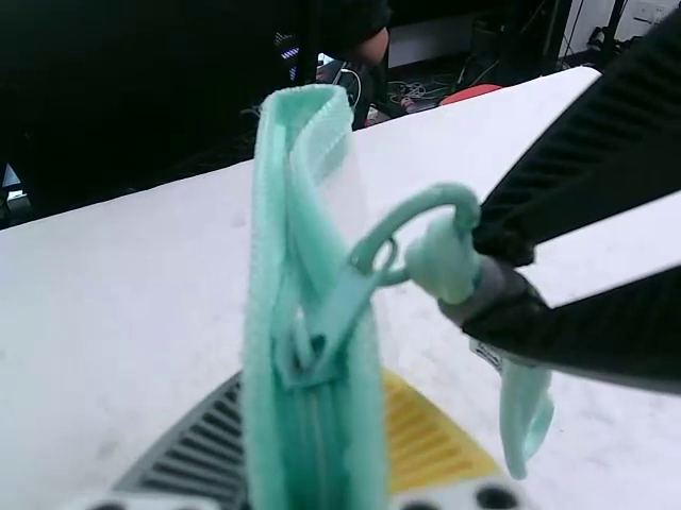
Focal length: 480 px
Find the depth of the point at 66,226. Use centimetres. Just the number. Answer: 46.8
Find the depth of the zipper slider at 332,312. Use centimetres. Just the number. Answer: 9.2
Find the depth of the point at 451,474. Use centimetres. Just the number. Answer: 8.4
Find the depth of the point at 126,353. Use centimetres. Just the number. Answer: 34.8
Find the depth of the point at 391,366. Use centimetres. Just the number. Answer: 33.0
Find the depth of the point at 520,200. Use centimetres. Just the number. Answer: 12.1
